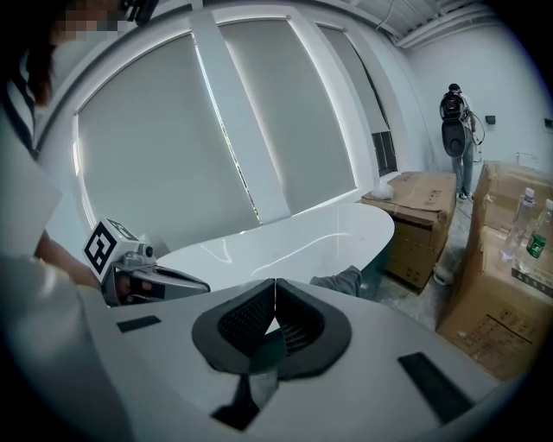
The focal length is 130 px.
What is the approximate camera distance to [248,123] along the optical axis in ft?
2.32

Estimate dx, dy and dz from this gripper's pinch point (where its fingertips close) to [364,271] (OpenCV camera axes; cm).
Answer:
(25.0, 10.0, 20.8)

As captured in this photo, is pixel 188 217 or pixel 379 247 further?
pixel 188 217

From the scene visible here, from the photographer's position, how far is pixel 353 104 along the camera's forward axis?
765 millimetres

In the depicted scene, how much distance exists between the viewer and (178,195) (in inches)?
32.25

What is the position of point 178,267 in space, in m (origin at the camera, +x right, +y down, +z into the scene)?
(-0.597, 0.298, 0.643)

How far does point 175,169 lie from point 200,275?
29.91 inches

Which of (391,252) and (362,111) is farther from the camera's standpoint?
(362,111)

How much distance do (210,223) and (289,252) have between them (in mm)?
623

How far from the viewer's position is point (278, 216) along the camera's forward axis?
2.897ft

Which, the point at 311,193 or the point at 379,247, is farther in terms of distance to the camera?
the point at 311,193

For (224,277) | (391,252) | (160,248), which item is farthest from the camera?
(160,248)

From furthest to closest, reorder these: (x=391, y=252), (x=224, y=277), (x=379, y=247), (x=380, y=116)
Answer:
(x=380, y=116)
(x=224, y=277)
(x=391, y=252)
(x=379, y=247)

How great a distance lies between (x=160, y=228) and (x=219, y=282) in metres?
0.66

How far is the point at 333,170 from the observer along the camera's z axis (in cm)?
107.1

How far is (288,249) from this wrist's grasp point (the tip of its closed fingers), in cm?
77.7

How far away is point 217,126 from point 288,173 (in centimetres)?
63.6

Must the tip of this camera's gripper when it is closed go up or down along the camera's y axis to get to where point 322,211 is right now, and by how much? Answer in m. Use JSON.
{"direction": "up", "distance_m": 0.097}

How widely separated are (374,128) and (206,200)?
1.86 metres

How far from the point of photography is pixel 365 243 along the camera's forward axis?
0.64m

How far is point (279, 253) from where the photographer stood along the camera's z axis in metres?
0.85

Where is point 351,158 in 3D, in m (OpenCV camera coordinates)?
(0.680, -0.552, 1.064)

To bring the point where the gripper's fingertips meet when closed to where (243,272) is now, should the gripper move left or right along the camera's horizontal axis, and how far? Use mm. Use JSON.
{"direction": "left", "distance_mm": 221}

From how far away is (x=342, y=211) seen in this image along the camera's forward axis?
2.603ft

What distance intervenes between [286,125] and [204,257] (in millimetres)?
1108

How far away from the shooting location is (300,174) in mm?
1008

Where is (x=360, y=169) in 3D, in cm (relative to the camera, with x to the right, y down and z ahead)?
(74.4, -43.3, 102.6)
